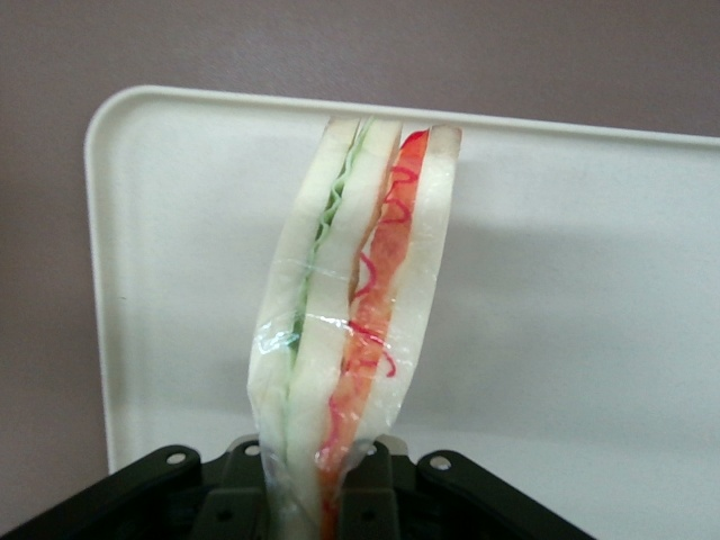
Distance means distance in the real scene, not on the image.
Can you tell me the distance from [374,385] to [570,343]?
6.21 inches

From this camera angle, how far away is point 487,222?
21.2cm

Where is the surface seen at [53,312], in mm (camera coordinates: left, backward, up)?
(169, -237, -20)

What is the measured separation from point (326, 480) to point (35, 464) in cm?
25.6

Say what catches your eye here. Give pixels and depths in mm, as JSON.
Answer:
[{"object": "tray", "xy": [584, 294], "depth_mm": 219}, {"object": "sandwich", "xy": [354, 305], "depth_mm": 113}]

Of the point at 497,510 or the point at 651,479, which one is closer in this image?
the point at 497,510

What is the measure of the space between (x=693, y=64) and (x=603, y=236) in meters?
0.082

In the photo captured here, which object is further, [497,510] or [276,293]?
[276,293]

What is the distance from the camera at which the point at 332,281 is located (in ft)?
0.377

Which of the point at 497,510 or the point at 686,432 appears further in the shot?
the point at 686,432

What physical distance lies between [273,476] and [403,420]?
144mm

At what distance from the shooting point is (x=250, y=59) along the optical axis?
0.655 ft

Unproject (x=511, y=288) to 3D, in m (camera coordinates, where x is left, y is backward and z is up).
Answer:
(-0.075, -0.220, -0.006)

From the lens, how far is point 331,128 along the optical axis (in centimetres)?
13.6

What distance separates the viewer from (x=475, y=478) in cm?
10.4

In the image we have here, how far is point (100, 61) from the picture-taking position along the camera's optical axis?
0.665 feet

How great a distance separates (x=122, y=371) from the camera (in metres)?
0.241

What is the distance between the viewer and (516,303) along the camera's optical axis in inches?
8.74
